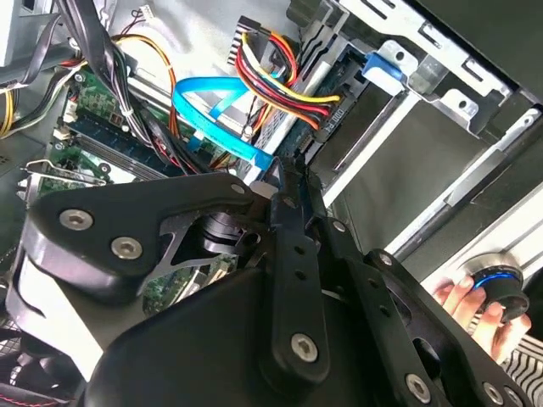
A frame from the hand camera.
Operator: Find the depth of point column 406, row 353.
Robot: It's about 7.3 cm away.
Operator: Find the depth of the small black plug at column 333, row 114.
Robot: It's about 14.3 cm away.
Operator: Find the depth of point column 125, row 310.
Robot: It's about 6.8 cm away.
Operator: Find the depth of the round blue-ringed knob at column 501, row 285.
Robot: It's about 36.7 cm away.
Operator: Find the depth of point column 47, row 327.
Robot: It's about 7.0 cm away.
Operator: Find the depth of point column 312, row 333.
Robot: It's about 6.7 cm away.
